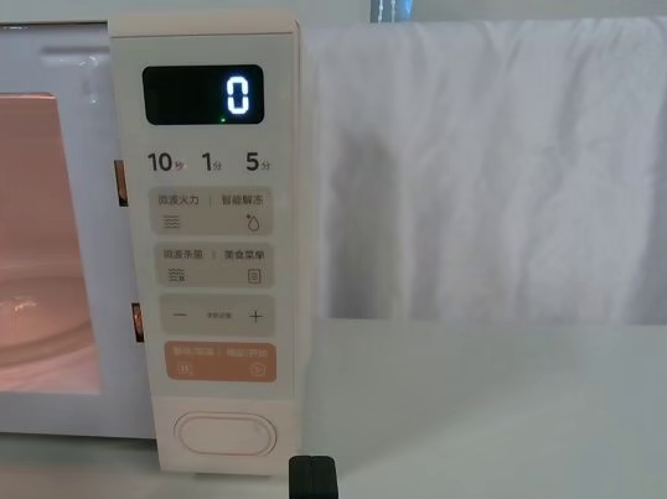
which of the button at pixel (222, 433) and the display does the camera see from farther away The button.
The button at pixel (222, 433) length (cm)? 5.7 cm.
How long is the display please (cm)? 5.2 cm.
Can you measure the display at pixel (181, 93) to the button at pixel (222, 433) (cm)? 17.8 cm.
